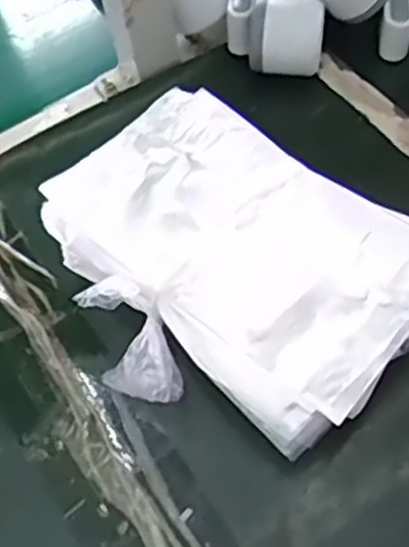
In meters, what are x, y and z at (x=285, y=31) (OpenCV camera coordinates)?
(0.063, -0.187, 0.572)

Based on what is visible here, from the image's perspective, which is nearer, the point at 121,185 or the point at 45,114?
the point at 121,185

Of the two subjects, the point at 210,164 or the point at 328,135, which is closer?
the point at 210,164

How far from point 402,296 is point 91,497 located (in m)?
0.220

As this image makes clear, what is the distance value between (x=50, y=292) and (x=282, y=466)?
0.645ft

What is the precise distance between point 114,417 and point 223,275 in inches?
4.41

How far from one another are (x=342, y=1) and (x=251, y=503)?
0.389 meters

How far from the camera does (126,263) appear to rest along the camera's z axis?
0.455 meters

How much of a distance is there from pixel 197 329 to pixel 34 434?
12.7cm

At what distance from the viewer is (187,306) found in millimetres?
438

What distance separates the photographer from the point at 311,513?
41.5 centimetres

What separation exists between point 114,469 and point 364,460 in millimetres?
148

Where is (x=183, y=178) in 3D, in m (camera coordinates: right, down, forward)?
(-0.014, -0.062, 0.485)

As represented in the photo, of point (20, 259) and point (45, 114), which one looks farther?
point (45, 114)

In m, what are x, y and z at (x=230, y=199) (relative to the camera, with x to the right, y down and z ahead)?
(0.017, -0.047, 0.469)

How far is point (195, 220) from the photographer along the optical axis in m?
0.458

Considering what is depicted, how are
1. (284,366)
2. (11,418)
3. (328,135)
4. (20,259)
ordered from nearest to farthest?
1. (284,366)
2. (11,418)
3. (20,259)
4. (328,135)

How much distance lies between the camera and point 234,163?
0.487m

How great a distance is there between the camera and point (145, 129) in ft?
1.672

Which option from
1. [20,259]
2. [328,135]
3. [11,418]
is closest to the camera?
[11,418]

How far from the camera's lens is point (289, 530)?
41.3 centimetres

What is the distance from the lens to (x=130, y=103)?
1.873 ft

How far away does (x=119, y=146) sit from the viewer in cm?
50.5
